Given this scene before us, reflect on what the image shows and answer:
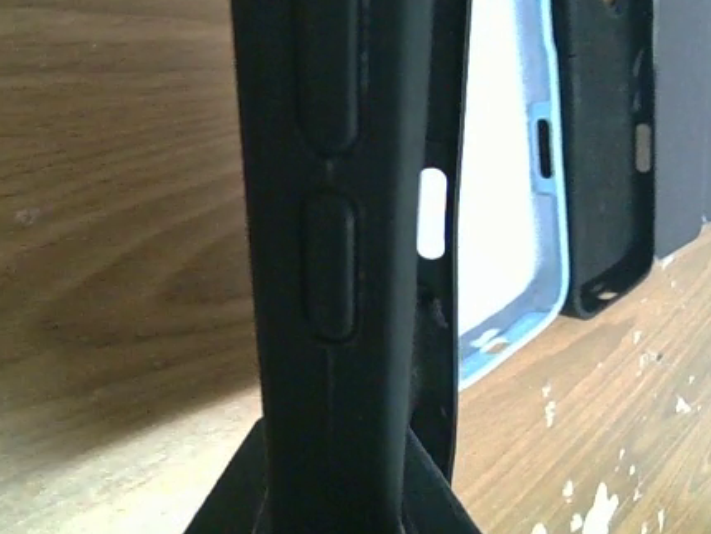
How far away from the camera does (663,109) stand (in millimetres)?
282

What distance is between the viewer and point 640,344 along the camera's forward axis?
0.305 m

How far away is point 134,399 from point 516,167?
0.443 feet

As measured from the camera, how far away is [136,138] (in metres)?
0.113

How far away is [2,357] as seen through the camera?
100 millimetres

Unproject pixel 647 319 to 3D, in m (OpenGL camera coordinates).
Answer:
(0.136, -0.024, -0.310)

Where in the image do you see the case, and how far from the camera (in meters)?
(348, 101), 0.046 meters

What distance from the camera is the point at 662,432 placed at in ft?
1.112

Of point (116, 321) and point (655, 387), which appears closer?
point (116, 321)

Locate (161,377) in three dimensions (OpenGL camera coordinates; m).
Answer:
(-0.037, -0.021, -0.122)

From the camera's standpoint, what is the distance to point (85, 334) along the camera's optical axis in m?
0.110

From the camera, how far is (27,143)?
9.9 centimetres

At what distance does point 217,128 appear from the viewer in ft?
0.410

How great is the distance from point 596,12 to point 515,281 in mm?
107

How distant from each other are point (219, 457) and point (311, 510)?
74 millimetres

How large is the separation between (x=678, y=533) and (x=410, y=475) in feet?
1.198

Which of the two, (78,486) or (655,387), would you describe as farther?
(655,387)

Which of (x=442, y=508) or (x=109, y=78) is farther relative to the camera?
(x=109, y=78)
